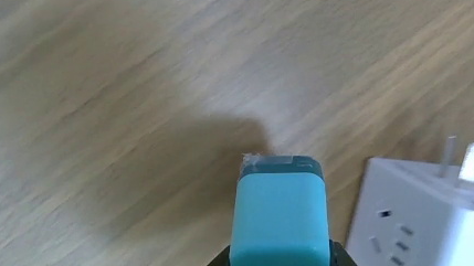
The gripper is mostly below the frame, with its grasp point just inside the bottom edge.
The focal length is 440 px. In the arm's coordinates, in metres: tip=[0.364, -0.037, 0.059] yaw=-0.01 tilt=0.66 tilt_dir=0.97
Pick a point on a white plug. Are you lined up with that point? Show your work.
White plug: at (459, 244)
Going straight down, the gripper lands at: (285, 254)
Error right in the picture ≈ 0.051 m
Error up in the picture ≈ 0.006 m
Picture right, in the arm's axes = (cos(yaw), sin(yaw)) = (cos(-0.01), sin(-0.01)) = (1.000, -0.010)
Picture up, in the arm's axes = (-sin(yaw), cos(yaw)) = (0.010, 1.000)
Move = error right × picture right + error up × picture up = 0.051 × (1.000, -0.010) + 0.006 × (0.010, 1.000) = (0.051, 0.005) m
Target = tip + move = (0.364, -0.037) + (0.051, 0.005) = (0.415, -0.032) m
Length of the move = √(0.051² + 0.005²) = 0.051 m
Lined up (within 0.02 m)? 0.051 ≥ 0.02, so no
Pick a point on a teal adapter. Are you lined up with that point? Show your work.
Teal adapter: at (280, 249)
Going straight down, the gripper lands at: (285, 254)
Error right in the picture ≈ -0.012 m
Error up in the picture ≈ 0.017 m
Picture right, in the arm's axes = (cos(yaw), sin(yaw)) = (cos(-0.01), sin(-0.01)) = (1.000, -0.010)
Picture up, in the arm's axes = (-sin(yaw), cos(yaw)) = (0.010, 1.000)
Move = error right × picture right + error up × picture up = -0.012 × (1.000, -0.010) + 0.017 × (0.010, 1.000) = (-0.012, 0.017) m
Target = tip + move = (0.364, -0.037) + (-0.012, 0.017) = (0.352, -0.020) m
Length of the move = √((-0.012)² + 0.017²) = 0.021 m
Lined up (within 0.02 m)? 0.021 ≥ 0.02, so no
